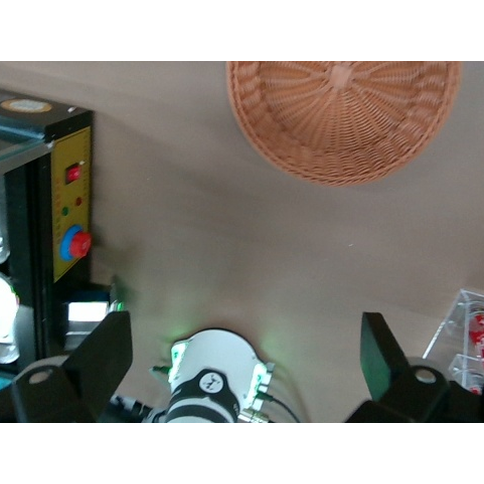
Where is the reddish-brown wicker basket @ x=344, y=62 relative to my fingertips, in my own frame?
Right by 10.4 cm, up by 16.6 cm and forward by 39.8 cm
